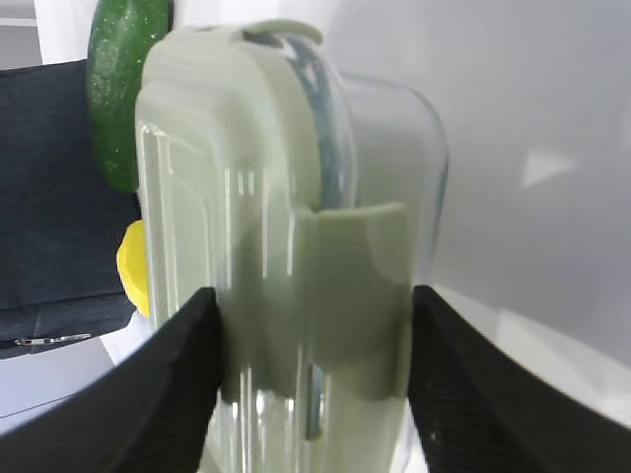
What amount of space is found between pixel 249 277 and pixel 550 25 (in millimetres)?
82

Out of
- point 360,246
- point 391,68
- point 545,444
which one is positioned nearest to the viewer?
point 545,444

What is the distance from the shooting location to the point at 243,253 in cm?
9.8

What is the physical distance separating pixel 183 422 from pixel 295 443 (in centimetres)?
2.7

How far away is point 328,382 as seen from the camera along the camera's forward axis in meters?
0.10

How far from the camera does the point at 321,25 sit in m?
0.17

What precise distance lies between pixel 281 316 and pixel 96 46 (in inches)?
10.08

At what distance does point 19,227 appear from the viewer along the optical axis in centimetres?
34.5

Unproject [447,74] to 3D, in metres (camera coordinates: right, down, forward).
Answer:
(0.034, -0.038, 0.127)

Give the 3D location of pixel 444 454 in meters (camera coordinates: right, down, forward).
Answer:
(0.023, 0.044, 0.090)

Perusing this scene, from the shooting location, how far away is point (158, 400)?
0.07 metres

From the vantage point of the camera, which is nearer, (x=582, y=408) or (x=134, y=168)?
(x=582, y=408)

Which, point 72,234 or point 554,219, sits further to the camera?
point 72,234

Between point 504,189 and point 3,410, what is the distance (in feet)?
5.02

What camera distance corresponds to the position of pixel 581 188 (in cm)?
10.3

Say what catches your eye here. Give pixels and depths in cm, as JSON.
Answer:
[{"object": "box", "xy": [286, 256], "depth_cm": 8.9}]

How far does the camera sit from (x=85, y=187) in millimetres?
371

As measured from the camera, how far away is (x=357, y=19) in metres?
0.15
